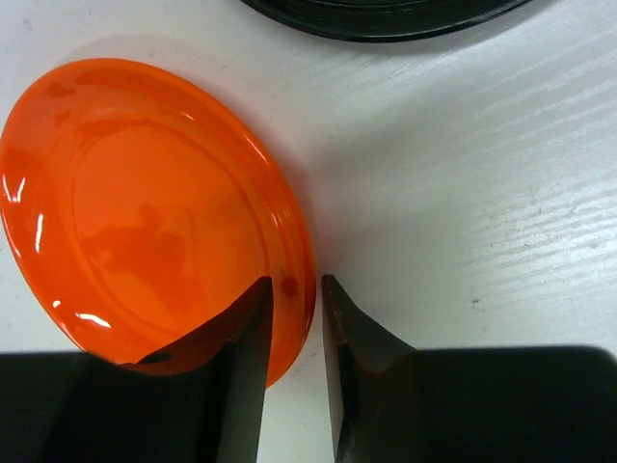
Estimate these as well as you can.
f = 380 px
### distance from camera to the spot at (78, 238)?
~175 millimeters

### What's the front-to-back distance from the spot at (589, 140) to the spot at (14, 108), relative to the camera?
~46 millimeters

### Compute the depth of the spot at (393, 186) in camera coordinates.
~131 millimeters

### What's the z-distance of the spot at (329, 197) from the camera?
~140 millimeters

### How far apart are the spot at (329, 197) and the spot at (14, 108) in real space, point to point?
~135 millimeters

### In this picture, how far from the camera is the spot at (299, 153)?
~137 millimeters

